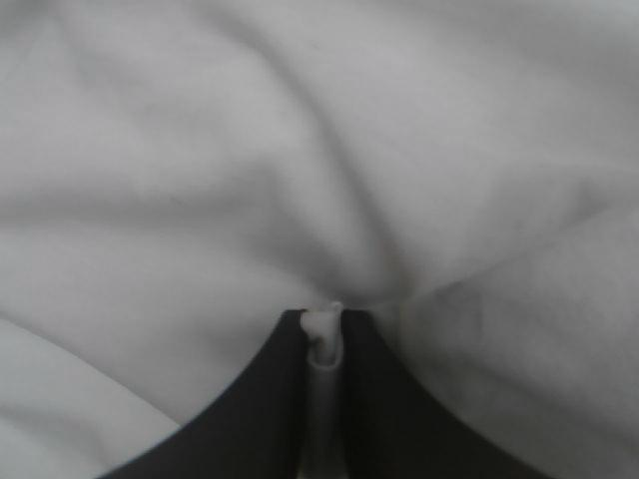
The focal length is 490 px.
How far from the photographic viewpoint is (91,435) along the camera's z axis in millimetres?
173

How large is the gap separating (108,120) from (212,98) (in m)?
0.03

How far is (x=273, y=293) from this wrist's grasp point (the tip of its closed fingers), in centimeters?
1.9

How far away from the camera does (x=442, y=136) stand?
10.6cm

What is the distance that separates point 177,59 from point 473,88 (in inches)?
2.81

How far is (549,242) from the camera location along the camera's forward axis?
0.334 feet

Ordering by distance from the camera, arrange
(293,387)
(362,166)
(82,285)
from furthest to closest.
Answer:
1. (82,285)
2. (362,166)
3. (293,387)

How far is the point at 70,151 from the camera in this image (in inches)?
5.61

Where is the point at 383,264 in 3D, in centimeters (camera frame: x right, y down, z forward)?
(1.6, 1.2, 11.7)

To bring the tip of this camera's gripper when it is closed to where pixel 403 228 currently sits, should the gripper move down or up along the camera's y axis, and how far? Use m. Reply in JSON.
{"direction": "up", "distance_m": 0.029}

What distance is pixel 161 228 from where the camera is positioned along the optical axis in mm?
138

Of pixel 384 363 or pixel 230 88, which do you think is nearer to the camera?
pixel 384 363

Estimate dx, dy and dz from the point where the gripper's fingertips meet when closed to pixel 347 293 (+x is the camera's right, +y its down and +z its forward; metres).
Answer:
(0.006, -0.013, 0.001)

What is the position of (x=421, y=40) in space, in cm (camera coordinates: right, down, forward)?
(2.2, -3.7, 10.4)

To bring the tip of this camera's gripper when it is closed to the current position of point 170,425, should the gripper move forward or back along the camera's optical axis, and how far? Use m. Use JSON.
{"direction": "forward", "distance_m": 0.037}

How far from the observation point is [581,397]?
0.10 m

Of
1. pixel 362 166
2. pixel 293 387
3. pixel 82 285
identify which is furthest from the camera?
pixel 82 285

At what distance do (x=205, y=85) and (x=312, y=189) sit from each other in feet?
0.12

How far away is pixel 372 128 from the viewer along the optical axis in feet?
0.36

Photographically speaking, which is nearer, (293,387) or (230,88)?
(293,387)

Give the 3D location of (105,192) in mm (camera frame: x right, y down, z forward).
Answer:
(-61, -7, 142)

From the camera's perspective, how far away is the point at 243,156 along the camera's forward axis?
123 millimetres

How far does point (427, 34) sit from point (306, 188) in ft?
0.14

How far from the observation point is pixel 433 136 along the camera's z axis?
0.349 ft

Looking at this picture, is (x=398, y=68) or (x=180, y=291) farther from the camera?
(x=180, y=291)

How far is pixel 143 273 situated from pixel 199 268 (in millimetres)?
20

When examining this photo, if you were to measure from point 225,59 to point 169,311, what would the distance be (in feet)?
0.24
